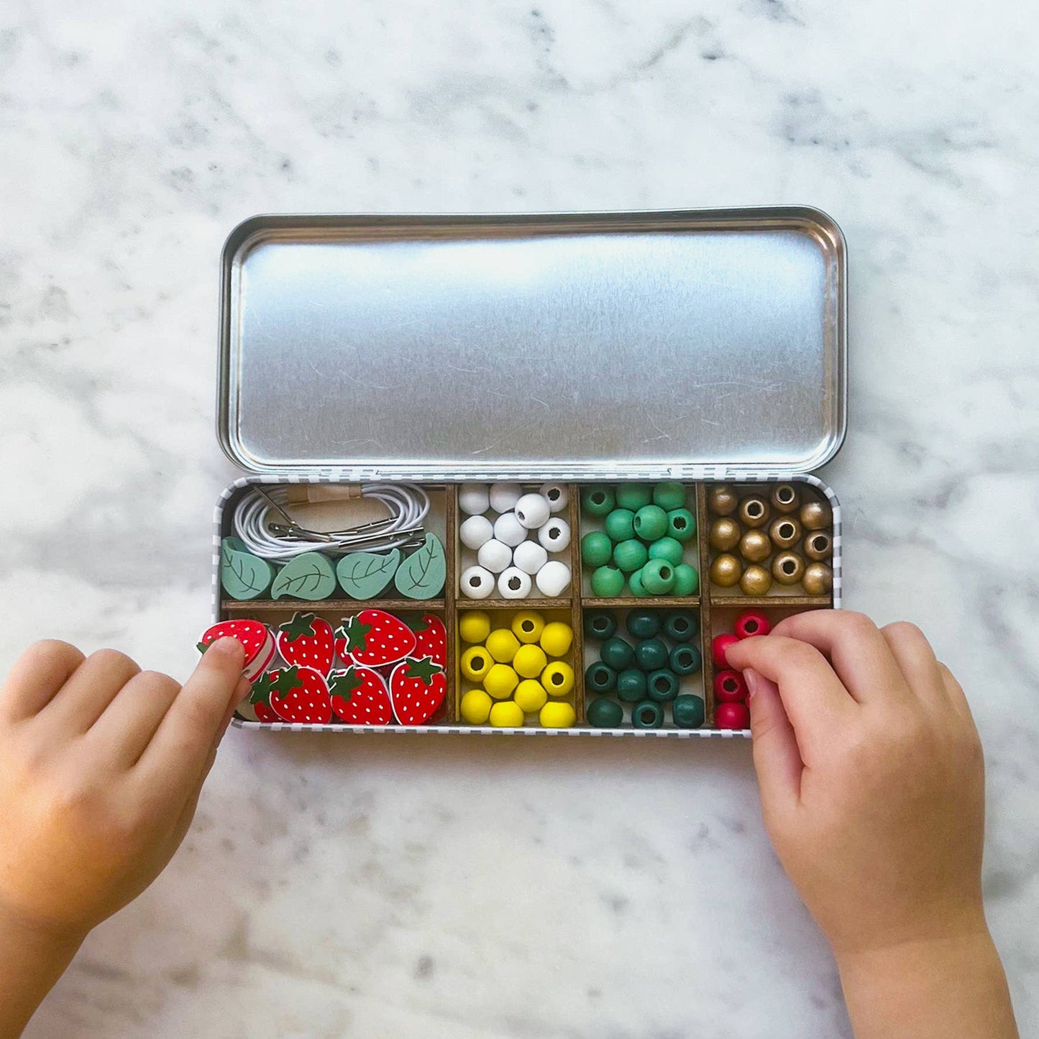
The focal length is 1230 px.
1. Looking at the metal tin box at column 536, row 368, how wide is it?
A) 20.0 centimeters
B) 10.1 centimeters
A
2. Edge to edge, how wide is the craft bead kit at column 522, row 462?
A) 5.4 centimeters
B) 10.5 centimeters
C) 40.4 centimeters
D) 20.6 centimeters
D
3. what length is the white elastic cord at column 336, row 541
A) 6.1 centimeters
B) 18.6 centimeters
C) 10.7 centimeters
A
